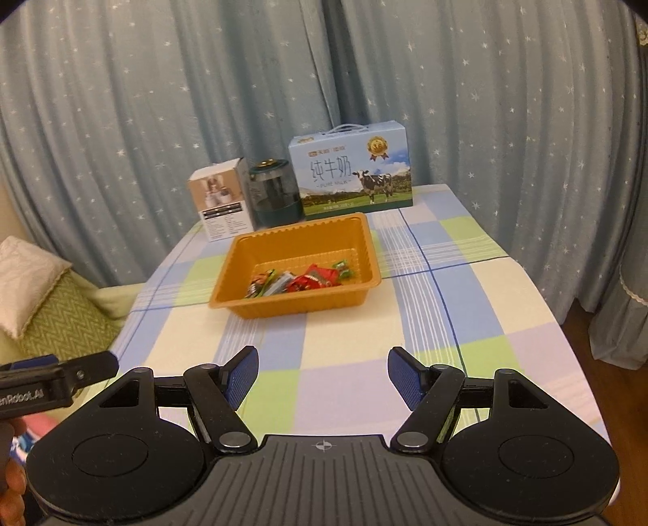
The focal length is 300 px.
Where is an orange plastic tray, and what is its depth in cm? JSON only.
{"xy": [325, 242], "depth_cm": 59.9}
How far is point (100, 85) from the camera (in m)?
0.661
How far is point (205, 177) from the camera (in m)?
0.680
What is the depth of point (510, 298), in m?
0.417
